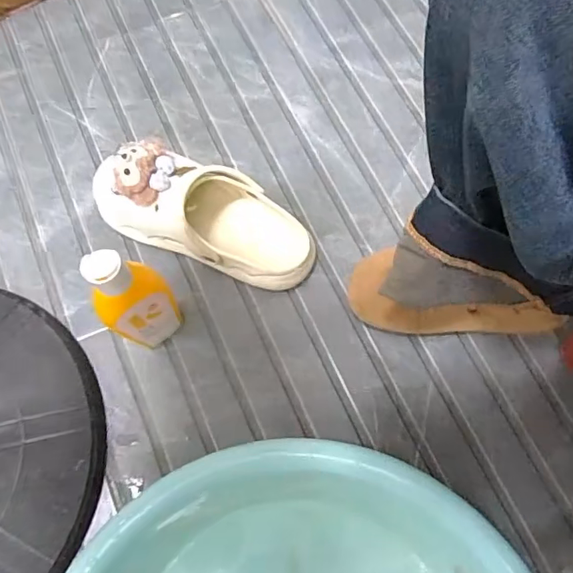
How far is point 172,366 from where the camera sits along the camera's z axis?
551mm

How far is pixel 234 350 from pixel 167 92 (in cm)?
36.1

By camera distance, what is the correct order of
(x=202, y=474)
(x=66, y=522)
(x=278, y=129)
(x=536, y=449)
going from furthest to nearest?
(x=278, y=129), (x=536, y=449), (x=66, y=522), (x=202, y=474)

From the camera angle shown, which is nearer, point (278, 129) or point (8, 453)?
point (8, 453)

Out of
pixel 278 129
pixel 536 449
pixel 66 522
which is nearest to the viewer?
pixel 66 522

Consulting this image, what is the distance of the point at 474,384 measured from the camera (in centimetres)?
54.1

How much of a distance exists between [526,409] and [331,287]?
24.7cm

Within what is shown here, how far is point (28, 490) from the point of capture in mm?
474

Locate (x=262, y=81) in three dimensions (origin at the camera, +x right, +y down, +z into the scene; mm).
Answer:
(-32, -278, 679)

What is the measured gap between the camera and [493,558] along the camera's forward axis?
36.9 centimetres

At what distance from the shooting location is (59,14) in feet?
2.347

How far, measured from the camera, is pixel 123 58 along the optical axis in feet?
2.234

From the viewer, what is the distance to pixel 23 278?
1.904 feet

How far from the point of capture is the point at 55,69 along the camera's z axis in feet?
2.249

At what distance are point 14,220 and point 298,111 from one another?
0.379 m

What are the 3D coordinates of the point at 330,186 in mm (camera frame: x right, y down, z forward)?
(56, -126, 631)

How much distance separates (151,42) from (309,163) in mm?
289

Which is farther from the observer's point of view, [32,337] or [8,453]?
[32,337]

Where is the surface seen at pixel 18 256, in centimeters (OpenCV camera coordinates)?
(-31.6, -3.5, 58.9)

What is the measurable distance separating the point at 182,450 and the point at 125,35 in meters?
0.564

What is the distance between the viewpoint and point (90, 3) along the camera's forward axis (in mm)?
721

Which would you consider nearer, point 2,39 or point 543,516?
point 543,516

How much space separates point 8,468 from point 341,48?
2.127 ft
